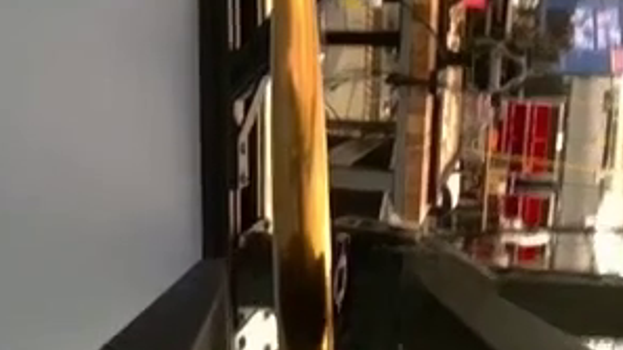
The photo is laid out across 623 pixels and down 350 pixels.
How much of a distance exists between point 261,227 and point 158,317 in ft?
1.370

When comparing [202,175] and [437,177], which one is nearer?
[202,175]

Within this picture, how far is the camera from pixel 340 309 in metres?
0.444

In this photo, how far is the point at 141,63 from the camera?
36.2 centimetres

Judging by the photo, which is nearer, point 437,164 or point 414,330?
point 414,330

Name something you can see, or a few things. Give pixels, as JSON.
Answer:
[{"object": "tan wooden utensil", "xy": [294, 101]}]

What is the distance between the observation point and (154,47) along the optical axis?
14.74 inches

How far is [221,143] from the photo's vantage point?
0.451 meters

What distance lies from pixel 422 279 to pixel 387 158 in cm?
168.8

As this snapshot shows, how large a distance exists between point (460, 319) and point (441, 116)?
5.113 ft

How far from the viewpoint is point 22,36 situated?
266 mm

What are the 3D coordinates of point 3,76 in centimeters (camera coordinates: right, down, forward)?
(-12.1, -3.9, 25.7)

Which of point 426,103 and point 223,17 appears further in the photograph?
point 426,103

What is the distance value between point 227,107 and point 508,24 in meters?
1.737

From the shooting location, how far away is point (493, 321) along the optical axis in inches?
3.26

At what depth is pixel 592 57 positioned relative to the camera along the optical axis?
2.631m

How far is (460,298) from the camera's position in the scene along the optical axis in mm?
89

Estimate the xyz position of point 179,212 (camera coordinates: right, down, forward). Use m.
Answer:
(-0.084, 0.024, 0.422)
